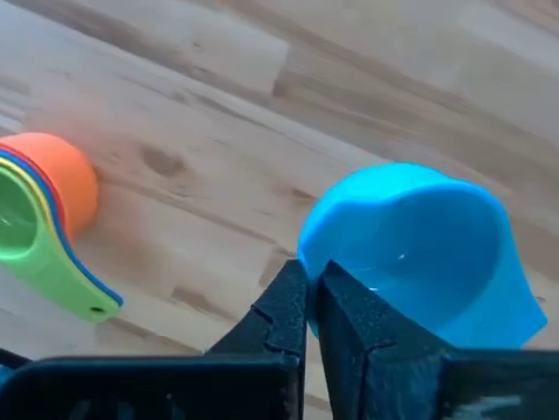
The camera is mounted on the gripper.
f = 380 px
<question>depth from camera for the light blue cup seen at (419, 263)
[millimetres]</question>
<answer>131 millimetres</answer>
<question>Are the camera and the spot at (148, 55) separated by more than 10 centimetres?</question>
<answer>yes</answer>
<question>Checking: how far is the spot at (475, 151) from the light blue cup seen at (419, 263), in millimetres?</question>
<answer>155 millimetres</answer>
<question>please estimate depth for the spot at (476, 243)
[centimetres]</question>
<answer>12.3 centimetres</answer>
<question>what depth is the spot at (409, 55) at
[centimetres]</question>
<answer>23.4 centimetres</answer>
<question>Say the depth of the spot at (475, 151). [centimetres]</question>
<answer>25.0 centimetres</answer>
